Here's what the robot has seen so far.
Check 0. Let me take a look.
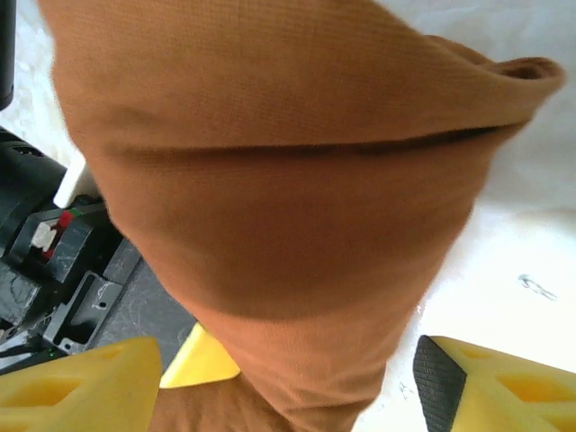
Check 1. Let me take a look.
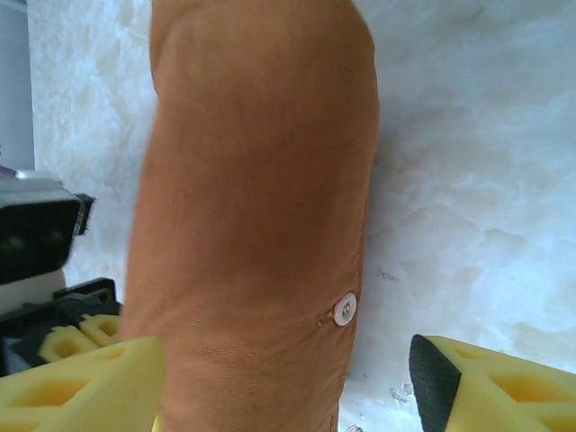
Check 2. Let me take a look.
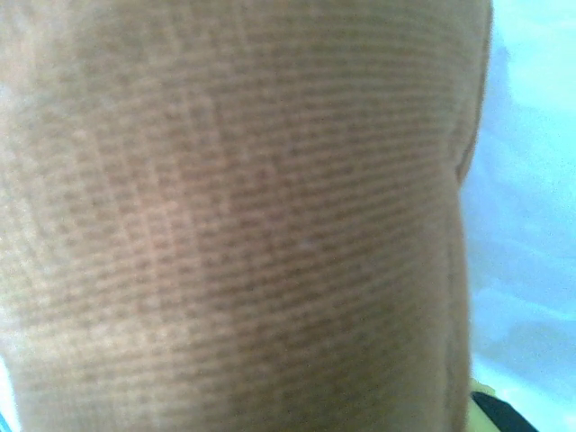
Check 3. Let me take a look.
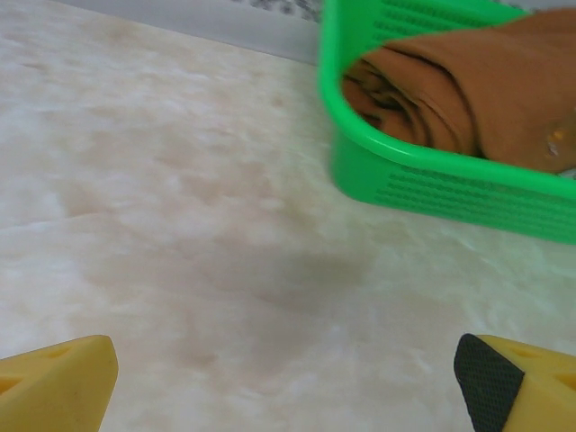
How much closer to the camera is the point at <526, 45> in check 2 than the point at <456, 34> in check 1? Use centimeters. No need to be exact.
11 cm.
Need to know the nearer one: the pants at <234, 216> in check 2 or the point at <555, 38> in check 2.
The pants at <234, 216> in check 2.
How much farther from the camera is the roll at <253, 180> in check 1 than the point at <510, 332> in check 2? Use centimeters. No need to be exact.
3 cm.
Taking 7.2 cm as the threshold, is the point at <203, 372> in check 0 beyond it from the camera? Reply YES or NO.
YES.
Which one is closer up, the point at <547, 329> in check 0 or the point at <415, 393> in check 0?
The point at <547, 329> in check 0.
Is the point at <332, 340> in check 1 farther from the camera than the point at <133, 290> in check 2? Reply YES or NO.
YES.
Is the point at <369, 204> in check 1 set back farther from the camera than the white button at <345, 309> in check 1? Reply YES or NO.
YES.
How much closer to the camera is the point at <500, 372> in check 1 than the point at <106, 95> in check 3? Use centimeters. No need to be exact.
25 cm.
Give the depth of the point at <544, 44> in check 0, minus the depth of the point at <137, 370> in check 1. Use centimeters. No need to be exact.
4 cm.
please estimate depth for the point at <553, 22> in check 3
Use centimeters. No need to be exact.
30 cm.
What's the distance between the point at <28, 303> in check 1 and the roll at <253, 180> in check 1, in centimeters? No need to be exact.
15 cm.
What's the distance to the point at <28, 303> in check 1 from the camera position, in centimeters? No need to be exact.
18 cm.
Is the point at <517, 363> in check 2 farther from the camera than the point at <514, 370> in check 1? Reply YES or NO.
YES.
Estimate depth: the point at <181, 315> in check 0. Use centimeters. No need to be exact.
15 cm.
